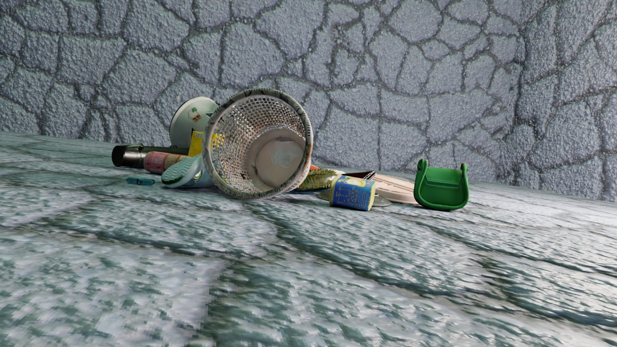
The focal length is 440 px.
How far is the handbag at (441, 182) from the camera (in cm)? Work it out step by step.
Endpoints: (413, 189), (468, 189)
True size ≈ 13.4 cm
Apparent size = 468 − 413 = 55 px
Depth = focal length × true size / apparent size = 440 × 13.4 / 55 = 107.2 cm
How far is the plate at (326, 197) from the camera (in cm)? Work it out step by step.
Endpoints: (316, 195), (390, 201)
True size ≈ 17.6 cm
Apparent size = √((390 − 316)² + (201 − 195)²) = 74 px
Depth = focal length × true size / apparent size = 440 × 17.6 / 74 = 104.6 cm
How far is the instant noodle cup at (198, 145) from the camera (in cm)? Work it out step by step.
Endpoints: (190, 143), (223, 143)
True size ≈ 9.3 cm
Apparent size = 223 − 190 = 33 px
Depth = focal length × true size / apparent size = 440 × 9.3 / 33 = 124.0 cm
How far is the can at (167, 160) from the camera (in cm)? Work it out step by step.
Endpoints: (147, 153), (189, 157)
True size ≈ 10.9 cm
Apparent size = √((189 − 147)² + (157 − 153)²) = 42 px
Depth = focal length × true size / apparent size = 440 × 10.9 / 42 = 114.2 cm
